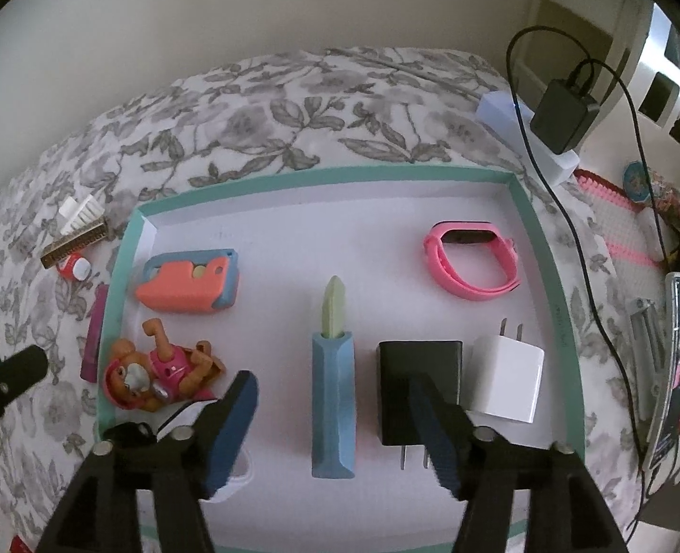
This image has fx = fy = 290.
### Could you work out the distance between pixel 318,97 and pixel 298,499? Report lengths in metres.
approx. 0.332 m

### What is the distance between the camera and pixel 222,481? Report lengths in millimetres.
approx. 63 mm

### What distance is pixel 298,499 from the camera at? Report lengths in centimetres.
approx. 12.8 cm

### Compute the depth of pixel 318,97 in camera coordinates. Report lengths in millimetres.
approx. 256 mm

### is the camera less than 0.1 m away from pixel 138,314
no

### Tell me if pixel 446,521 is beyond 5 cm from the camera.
yes

